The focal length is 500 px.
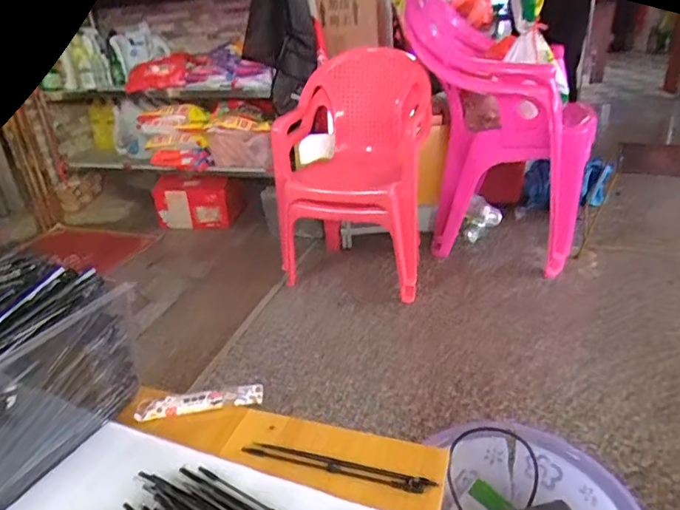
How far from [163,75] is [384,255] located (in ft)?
4.00

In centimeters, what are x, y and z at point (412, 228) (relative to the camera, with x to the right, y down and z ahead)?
(24.3, -9.0, 168.4)

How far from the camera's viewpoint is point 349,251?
2.01 metres

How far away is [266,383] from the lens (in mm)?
1357

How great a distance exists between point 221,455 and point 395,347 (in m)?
0.99

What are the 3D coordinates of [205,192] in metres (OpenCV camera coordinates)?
(-0.609, -0.283, 2.291)

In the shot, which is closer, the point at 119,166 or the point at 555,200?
the point at 555,200

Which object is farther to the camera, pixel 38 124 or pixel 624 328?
pixel 38 124

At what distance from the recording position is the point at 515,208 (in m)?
2.31

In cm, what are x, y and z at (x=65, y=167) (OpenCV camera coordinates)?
(-137.2, -43.8, 252.4)

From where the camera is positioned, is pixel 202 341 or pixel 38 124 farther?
pixel 38 124

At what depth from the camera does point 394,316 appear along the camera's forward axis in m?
1.58

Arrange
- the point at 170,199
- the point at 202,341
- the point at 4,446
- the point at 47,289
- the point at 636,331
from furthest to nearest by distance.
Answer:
the point at 170,199, the point at 202,341, the point at 636,331, the point at 47,289, the point at 4,446

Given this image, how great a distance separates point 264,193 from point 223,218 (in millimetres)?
294

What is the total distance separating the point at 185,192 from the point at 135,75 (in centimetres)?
54.3

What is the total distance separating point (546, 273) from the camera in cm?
178.6

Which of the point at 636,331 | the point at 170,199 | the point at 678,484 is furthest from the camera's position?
the point at 170,199

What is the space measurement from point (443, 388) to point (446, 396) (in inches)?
1.00

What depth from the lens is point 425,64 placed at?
69.37 inches

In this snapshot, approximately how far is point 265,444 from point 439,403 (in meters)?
0.84

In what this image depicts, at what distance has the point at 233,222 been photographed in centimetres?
238.2

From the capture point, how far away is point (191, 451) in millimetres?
482

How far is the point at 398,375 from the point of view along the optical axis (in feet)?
4.36
